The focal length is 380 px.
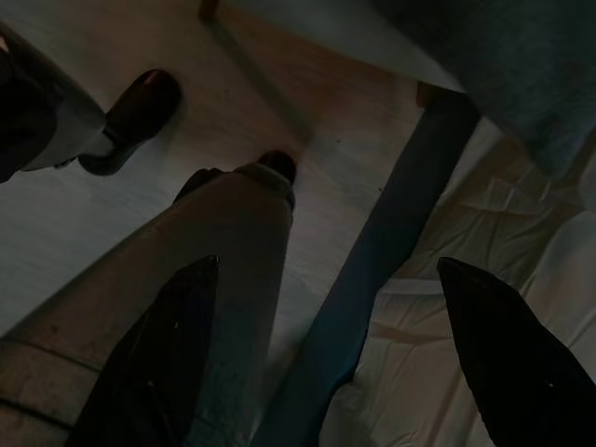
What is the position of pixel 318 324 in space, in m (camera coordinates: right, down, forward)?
(0.018, 0.186, 0.647)

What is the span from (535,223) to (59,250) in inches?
27.76

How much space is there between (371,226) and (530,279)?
337mm

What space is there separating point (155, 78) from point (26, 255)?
0.397 meters

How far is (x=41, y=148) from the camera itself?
30.0cm

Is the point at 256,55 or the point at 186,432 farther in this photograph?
the point at 256,55

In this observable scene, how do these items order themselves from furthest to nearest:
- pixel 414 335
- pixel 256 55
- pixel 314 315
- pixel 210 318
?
pixel 314 315 > pixel 256 55 > pixel 414 335 > pixel 210 318

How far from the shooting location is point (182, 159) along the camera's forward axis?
1.942 ft

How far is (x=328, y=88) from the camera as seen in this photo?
584 mm

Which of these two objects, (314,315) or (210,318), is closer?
(210,318)

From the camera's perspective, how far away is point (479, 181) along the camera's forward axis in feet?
1.287

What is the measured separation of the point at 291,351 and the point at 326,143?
0.375 m

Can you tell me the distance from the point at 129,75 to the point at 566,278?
59.6 centimetres

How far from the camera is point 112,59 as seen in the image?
1.816 feet

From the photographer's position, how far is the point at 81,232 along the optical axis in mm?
632

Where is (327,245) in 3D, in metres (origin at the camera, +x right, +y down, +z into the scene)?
(0.034, 0.048, 0.637)

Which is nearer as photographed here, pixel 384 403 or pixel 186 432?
pixel 186 432

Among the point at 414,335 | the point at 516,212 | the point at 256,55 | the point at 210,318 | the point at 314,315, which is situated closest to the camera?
the point at 210,318

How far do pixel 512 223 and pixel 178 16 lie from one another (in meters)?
0.525

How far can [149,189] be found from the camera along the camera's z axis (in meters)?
0.597

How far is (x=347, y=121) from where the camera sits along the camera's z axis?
59.8cm

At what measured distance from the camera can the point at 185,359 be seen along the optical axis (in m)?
0.084

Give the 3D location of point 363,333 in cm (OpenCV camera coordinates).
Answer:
(7.3, 15.3, 48.8)
